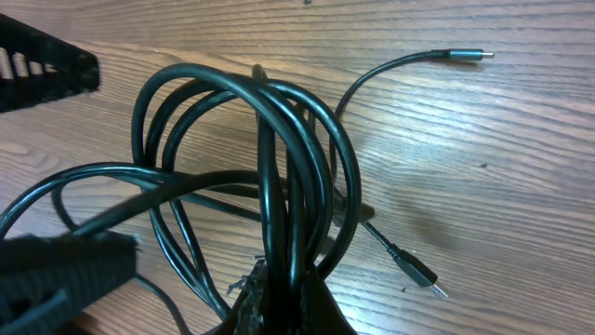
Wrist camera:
The depth of the point at (220, 98) is ten centimetres.
The image puts the point at (578, 208) at a depth of twenty-one centimetres.
In this image, the depth of the point at (170, 225) is roughly thirty-four centimetres.
Of the point at (461, 96) and the point at (75, 320), the one with the larger depth is the point at (75, 320).
The z-distance from the camera to the point at (428, 219) is twenty-five centimetres.
The point at (128, 78) has a depth from the camera of thirty-seven centimetres.
distance from the point at (578, 208) to the point at (220, 98) is roughly twenty-six centimetres
The distance separating the point at (75, 320) and the point at (128, 78) is roughly thirty-two centimetres.
